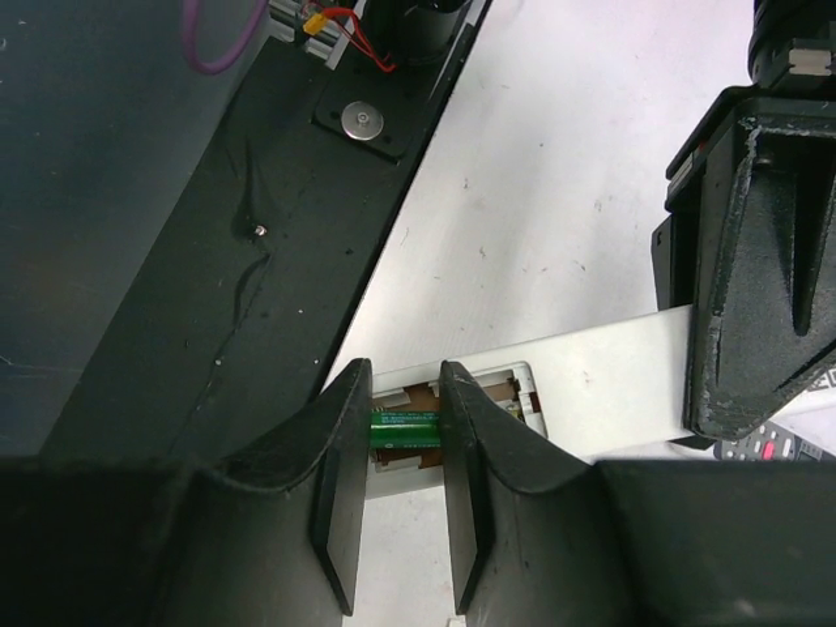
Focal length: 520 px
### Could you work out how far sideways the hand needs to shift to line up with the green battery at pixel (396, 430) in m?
0.002m to the left

